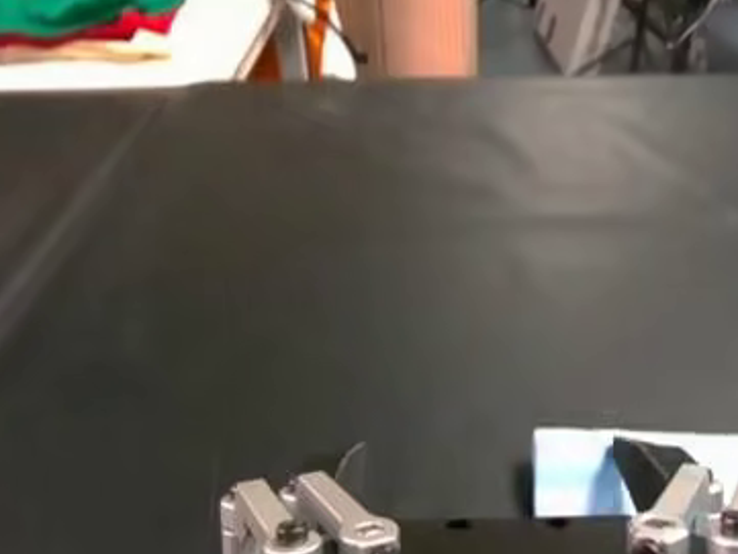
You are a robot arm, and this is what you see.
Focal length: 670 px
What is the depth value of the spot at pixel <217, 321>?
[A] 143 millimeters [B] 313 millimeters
[B]
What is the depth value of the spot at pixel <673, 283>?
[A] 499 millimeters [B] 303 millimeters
[B]
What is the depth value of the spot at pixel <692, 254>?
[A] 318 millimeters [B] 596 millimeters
[A]
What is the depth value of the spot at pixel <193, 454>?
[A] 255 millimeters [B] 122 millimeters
[A]
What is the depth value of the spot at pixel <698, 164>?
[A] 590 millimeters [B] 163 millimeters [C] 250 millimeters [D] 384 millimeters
[D]
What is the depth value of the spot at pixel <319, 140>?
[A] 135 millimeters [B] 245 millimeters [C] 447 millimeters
[C]
